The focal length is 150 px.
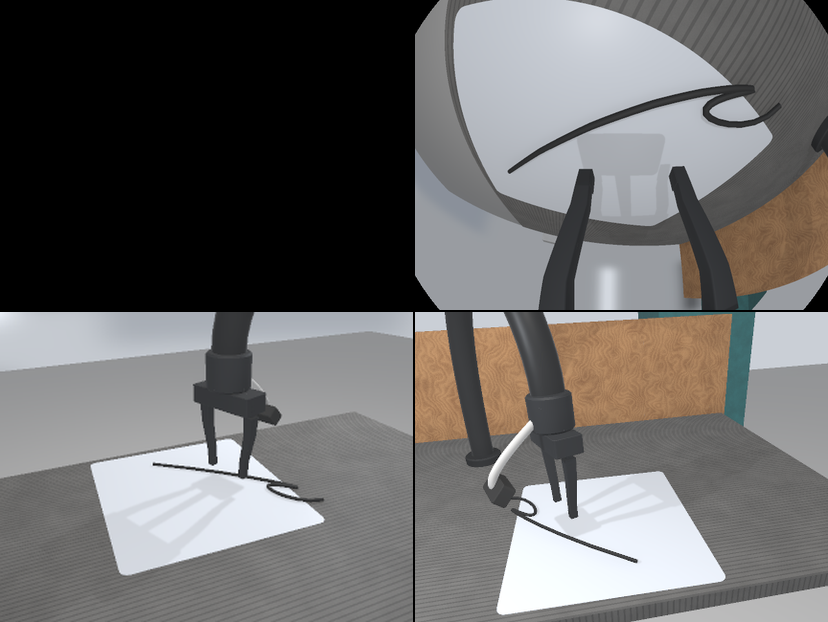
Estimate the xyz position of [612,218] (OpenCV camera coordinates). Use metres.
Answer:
(-0.018, 0.128, 0.283)

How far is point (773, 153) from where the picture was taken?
143 mm

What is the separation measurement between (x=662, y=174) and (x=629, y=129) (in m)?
0.08

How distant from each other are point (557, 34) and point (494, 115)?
100 mm

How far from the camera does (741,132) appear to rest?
4.71 inches

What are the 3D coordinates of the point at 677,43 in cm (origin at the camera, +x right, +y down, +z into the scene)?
(3.5, -7.0, 7.0)

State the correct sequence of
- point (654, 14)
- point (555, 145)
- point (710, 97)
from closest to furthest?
point (654, 14), point (710, 97), point (555, 145)

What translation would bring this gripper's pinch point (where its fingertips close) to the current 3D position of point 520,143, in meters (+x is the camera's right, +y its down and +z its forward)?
(-0.117, -0.026, 0.017)

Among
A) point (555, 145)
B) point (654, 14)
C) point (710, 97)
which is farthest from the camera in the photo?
point (555, 145)

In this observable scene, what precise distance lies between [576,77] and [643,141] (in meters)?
0.08

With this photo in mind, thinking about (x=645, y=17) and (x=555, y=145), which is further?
(x=555, y=145)

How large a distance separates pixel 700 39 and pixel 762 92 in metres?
0.08

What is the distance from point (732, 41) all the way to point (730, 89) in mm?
38

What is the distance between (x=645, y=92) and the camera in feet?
0.32

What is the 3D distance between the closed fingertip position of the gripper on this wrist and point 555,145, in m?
0.07

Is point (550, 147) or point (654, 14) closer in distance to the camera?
point (654, 14)

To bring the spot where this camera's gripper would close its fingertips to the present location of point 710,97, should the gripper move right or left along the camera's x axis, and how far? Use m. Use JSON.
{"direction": "right", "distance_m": 0.061}

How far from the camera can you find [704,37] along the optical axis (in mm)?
64

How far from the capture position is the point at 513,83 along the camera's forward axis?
0.09 m

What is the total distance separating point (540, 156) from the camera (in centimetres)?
14.8

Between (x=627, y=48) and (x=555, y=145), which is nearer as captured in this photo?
(x=627, y=48)

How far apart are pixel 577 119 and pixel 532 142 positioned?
0.199 feet

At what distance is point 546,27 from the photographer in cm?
6.0

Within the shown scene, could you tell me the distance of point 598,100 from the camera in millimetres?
103

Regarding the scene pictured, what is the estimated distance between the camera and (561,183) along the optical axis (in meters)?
0.19

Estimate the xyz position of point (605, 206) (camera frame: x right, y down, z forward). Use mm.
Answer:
(-28, 86, 238)
